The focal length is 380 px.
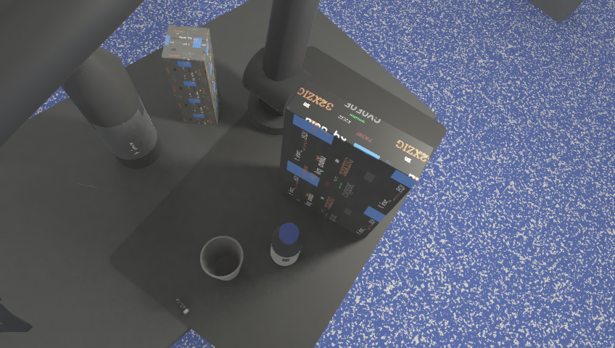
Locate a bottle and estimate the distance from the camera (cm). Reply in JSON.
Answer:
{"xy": [114, 109], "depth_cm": 57.3}

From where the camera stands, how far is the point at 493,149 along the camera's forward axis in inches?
65.06

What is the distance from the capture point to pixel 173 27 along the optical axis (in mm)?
642

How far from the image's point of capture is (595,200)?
160.2 cm

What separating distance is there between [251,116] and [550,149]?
1481mm

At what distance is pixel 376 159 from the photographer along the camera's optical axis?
485mm

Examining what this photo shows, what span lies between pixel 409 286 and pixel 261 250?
84.8 centimetres

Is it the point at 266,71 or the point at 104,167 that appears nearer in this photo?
the point at 266,71

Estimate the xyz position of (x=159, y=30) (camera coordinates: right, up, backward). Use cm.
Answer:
(-66.6, 64.3, -172.6)

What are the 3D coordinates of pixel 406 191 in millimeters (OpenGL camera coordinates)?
(131, -23, -510)

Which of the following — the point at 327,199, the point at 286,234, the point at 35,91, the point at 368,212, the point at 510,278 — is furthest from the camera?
the point at 510,278

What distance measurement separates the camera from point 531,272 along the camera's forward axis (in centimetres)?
144.3

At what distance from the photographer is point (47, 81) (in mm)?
283

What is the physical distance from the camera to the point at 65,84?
0.527 meters

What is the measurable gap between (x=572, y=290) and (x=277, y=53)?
1.450 metres

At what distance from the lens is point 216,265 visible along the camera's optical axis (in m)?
0.679

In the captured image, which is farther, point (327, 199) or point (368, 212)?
point (327, 199)

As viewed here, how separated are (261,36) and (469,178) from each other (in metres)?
1.081

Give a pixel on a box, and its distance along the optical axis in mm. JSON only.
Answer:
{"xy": [346, 160], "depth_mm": 527}
